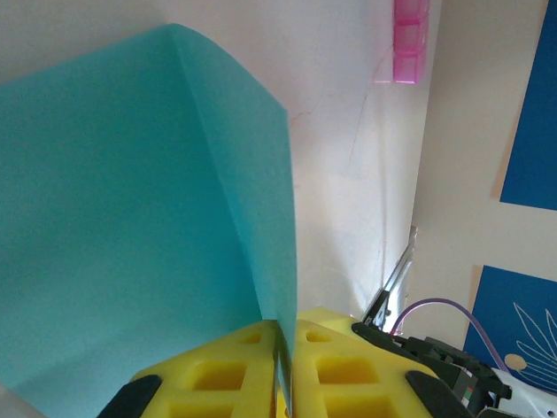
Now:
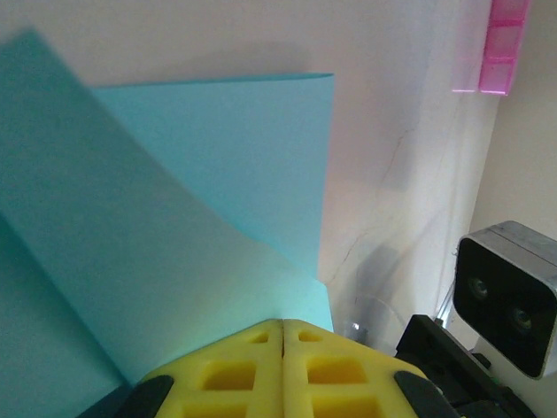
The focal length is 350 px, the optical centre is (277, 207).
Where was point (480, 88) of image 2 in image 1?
[394, 78]
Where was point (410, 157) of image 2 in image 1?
[311, 136]
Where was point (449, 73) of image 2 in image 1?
[348, 66]
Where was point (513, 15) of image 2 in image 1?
[412, 15]
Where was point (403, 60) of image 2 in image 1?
[284, 57]
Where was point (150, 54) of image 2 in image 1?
[39, 59]
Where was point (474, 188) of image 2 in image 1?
[411, 170]
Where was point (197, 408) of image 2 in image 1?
on the gripper
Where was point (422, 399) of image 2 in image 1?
on the gripper
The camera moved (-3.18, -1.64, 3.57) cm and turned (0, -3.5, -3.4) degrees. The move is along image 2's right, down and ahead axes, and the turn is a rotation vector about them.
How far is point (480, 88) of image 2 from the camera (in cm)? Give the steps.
In image 1: (394, 78)
Lens distortion: small
With the camera's turn undone = (394, 78) rotated by (0, 3.5, 3.4) degrees = (426, 83)
Disparity in x = 426 − 480 = -54 px
Pixels from centre = 426 − 277 = 149 px
Depth = (focal length × move right − pixels from centre × move ahead) ÷ disparity = (350 × (-3.18) − 149 × 3.57) ÷ (-54) = (-1113 − 531.93) ÷ (-54) = -1644.93 ÷ (-54) = 30.5 cm
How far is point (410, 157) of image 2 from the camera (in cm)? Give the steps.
In image 1: (311, 136)
Lens distortion: small
With the camera's turn undone = (311, 136) rotated by (0, 3.5, 3.4) degrees = (337, 138)
Disparity in x = 337 − 410 = -73 px
Pixels from centre = 337 − 277 = 60 px
Depth = (focal length × move right − pixels from centre × move ahead) ÷ disparity = (350 × (-3.18) − 60 × 3.57) ÷ (-73) = (-1113 − 214.2) ÷ (-73) = -1327.2 ÷ (-73) = 18.2 cm
